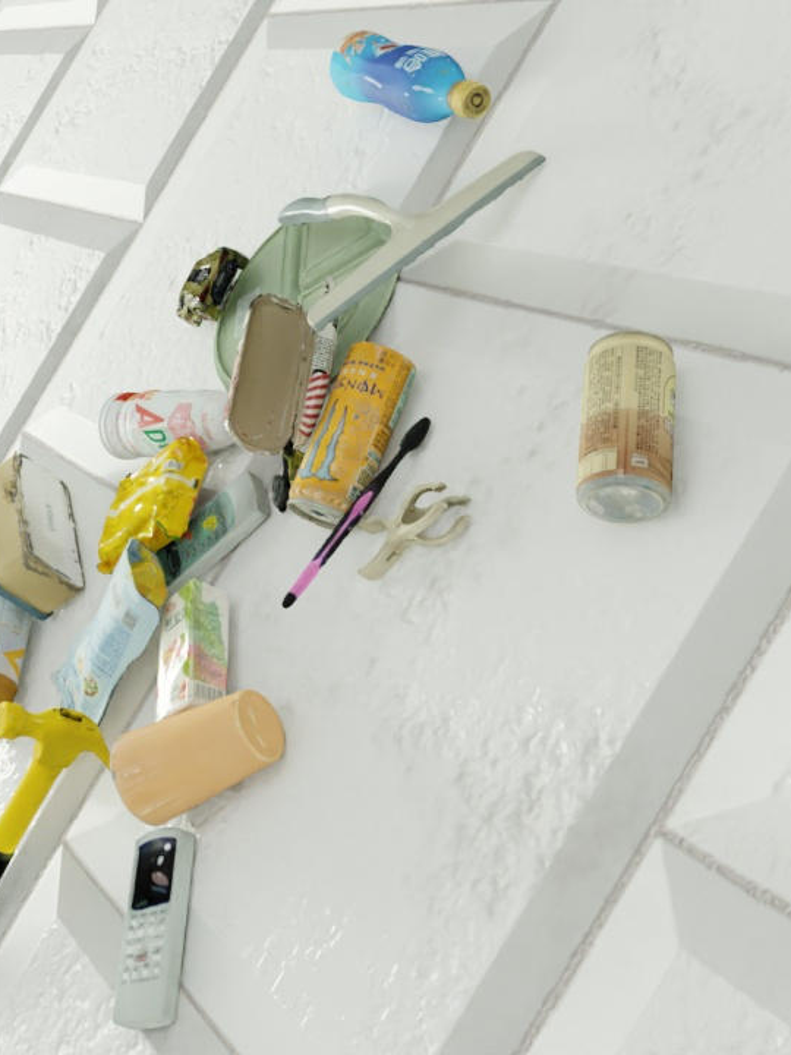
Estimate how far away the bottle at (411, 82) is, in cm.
123.0
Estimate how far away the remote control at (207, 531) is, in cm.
119.8
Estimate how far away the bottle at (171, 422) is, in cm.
127.3
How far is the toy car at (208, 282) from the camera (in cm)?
133.5
